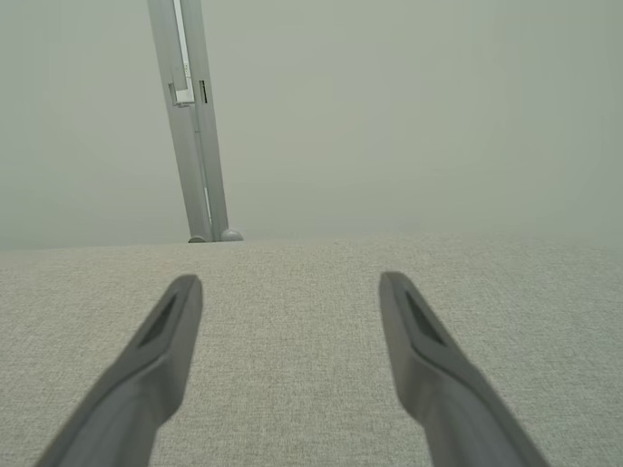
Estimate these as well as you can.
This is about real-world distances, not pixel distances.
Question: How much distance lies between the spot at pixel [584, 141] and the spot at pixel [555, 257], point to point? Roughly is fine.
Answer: approximately 415 millimetres

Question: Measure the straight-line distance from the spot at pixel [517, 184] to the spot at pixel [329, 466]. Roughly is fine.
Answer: approximately 684 millimetres

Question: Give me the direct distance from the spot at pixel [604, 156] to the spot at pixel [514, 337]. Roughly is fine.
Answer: approximately 589 millimetres

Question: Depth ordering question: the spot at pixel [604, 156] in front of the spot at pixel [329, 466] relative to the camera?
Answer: no

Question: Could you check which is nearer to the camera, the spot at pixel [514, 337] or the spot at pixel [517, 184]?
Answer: the spot at pixel [514, 337]

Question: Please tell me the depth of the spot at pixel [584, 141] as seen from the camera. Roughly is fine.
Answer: approximately 755 millimetres

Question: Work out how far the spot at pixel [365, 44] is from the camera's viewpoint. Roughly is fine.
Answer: approximately 690 millimetres

